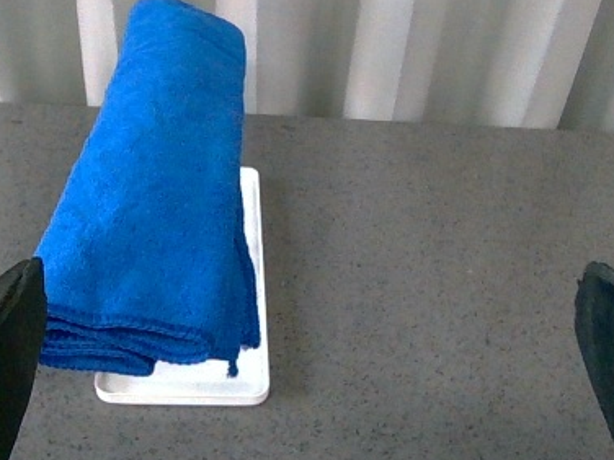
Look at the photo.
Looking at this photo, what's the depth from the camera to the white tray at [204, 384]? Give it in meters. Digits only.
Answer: 0.407
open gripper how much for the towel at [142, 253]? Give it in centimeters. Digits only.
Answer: 9.6
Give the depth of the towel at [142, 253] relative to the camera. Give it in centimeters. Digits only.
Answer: 31.6
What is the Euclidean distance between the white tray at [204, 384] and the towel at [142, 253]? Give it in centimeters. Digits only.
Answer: 13.5
